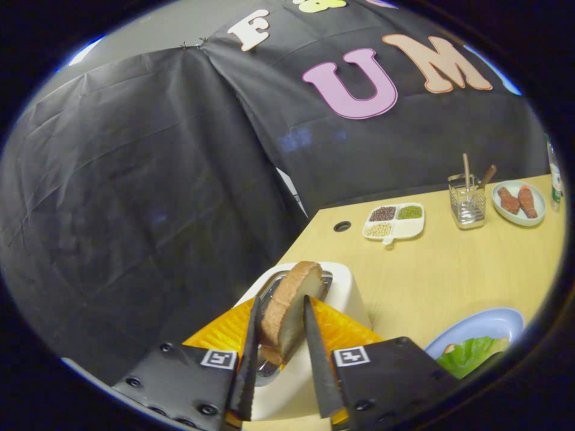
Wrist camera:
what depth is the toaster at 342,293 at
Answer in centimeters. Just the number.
15.1
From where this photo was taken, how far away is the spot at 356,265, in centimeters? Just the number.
39.7
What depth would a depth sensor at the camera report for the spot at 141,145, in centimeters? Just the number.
45.8
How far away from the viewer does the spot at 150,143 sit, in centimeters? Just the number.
48.2
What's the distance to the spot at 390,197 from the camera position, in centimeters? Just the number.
70.1
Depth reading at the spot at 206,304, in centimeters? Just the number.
55.4
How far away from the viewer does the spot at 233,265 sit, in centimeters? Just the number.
65.7
